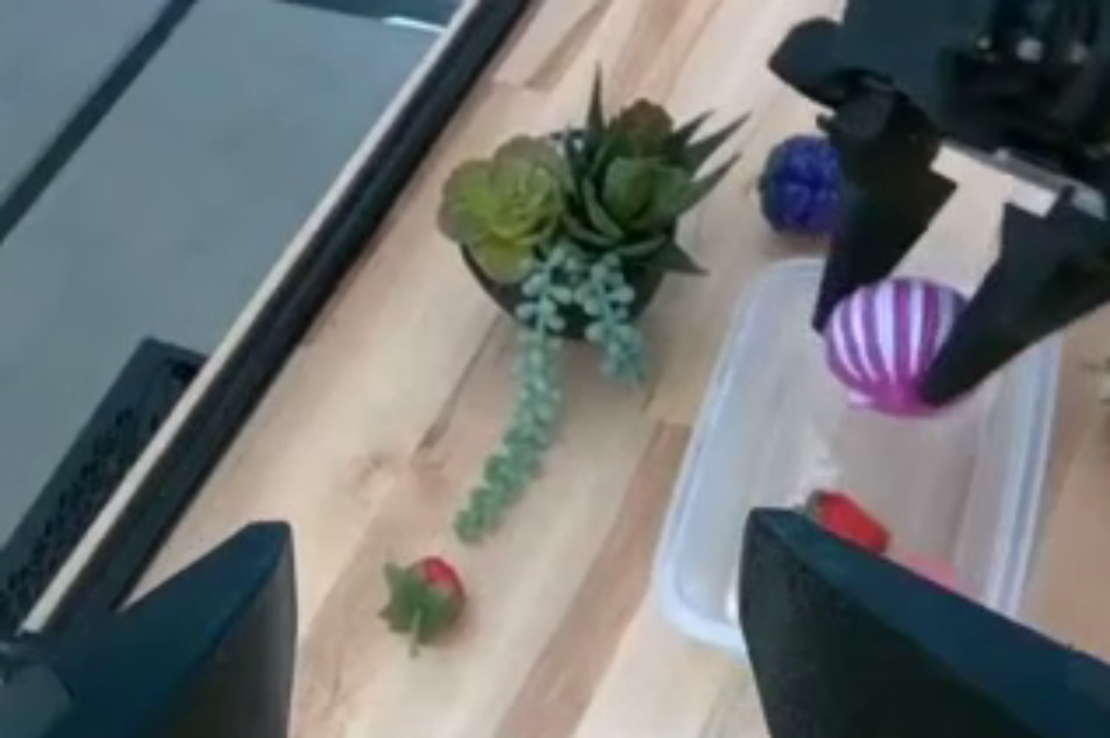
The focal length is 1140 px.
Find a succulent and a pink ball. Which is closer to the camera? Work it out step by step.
Succulent: at (502, 194), depth: about 51.5 cm
Pink ball: at (891, 323), depth: about 39.2 cm
Depths: 39.2 < 51.5
Answer: pink ball
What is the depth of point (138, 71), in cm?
218.6
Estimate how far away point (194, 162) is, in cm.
198.4
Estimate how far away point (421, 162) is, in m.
0.656
